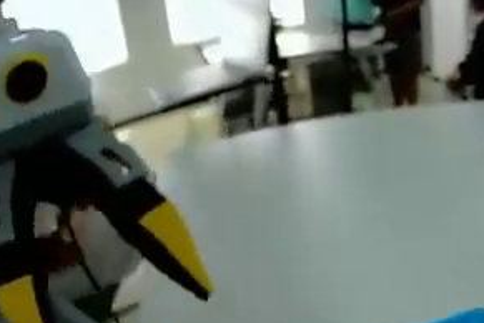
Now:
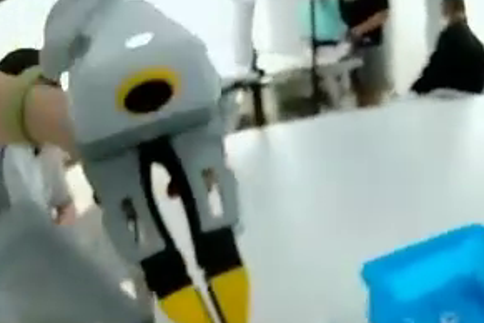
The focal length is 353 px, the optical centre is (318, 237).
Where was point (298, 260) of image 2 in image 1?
[283, 316]
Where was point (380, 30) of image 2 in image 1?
[416, 14]
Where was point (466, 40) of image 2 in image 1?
out of view
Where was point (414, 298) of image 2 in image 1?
out of view
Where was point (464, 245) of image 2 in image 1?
out of view
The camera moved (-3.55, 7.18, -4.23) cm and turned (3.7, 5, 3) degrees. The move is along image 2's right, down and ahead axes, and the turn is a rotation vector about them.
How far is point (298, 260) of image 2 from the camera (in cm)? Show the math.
Match in image 1: (283, 316)
Lens distortion: small
Without the rotation = (283, 316) rotated by (-3.7, -5, -3) degrees = (256, 344)
Disparity in y = 344 - 260 = 84 px
Pixels from centre = 344 - 237 = 107 px
Depth = (focal length * move down - pixels from centre * move ahead) / disparity = (353 * 7.18 - 107 * (-4.23)) / 84 = (2534.54 - (-452.61)) / 84 = 2987.15 / 84 = 35.6 cm
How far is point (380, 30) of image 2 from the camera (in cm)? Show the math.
Match in image 1: (416, 14)
Lens distortion: too large to triangulate
Estimated depth ≈ 212.5 cm
